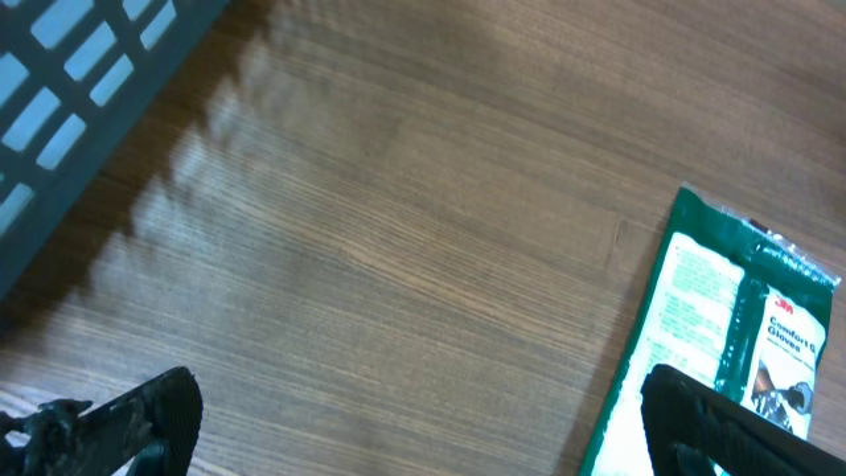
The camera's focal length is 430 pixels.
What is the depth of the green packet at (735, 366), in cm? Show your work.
Physical size ≈ 12.3 cm
Endpoints: (632, 330), (811, 393)
Apparent size = sqrt((811 - 632)^2 + (393 - 330)^2) = 190 px
Depth = focal length * physical size / apparent size = 430 * 12.3 / 190 = 27.8 cm
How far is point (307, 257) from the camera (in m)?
0.247
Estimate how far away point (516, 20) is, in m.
0.315
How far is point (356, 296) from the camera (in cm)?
24.7
